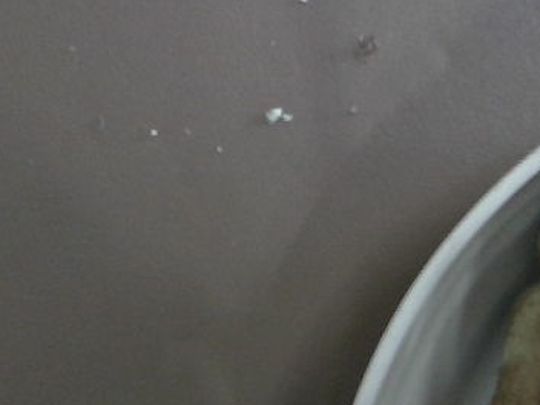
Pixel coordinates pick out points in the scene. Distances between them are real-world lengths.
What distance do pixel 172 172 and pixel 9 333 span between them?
1.82 inches

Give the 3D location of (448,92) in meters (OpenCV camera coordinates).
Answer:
(0.039, -0.024, 0.154)

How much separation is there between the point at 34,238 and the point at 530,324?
0.099m

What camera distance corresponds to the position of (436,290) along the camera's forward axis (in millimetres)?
145

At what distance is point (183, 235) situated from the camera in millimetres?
151

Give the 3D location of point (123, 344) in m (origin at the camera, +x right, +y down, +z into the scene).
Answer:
(-0.030, 0.030, 0.151)

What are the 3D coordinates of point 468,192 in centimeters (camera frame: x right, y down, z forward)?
(4.4, -0.2, 15.7)

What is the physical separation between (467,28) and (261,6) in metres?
0.045

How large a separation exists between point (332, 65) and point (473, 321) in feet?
0.201

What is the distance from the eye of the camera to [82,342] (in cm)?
15.0

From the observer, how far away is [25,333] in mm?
149

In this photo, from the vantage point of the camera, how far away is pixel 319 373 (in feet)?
0.516

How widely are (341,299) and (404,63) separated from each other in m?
0.053

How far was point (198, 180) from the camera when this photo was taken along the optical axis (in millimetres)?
150

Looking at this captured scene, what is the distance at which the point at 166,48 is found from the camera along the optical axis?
146 mm

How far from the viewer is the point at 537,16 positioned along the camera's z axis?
155mm

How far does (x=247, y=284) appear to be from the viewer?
15.3 cm
